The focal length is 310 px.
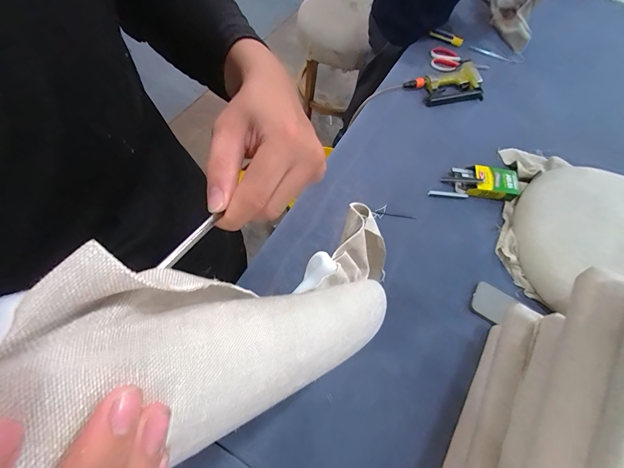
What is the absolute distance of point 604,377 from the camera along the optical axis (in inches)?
13.70

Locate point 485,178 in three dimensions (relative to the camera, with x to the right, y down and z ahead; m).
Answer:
(0.445, -0.142, 0.805)

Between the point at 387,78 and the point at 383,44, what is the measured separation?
239 millimetres

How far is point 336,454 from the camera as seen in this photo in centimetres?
57.5

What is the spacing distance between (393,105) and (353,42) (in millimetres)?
548

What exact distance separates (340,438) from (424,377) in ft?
0.651

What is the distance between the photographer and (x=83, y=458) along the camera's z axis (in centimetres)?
9.9

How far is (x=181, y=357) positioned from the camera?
142 mm

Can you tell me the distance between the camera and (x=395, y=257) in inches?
28.80

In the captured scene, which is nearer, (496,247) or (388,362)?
(388,362)

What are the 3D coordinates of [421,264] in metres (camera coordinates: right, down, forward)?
(0.254, 0.071, 0.730)

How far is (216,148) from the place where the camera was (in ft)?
0.718

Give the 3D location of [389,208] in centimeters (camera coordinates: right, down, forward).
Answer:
(19.5, -6.5, 79.3)

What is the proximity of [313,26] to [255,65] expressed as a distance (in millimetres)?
1507

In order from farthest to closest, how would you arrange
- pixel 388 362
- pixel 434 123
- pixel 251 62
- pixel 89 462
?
pixel 434 123, pixel 388 362, pixel 251 62, pixel 89 462

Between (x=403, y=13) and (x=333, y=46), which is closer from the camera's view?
(x=403, y=13)

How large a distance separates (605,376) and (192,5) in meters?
0.584

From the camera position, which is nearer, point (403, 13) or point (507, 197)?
point (507, 197)

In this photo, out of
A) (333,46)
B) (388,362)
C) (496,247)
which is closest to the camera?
(388,362)

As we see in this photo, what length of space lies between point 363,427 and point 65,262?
617mm

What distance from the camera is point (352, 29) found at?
52.42 inches

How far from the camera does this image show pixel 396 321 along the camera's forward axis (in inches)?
26.50

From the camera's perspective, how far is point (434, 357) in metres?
0.646
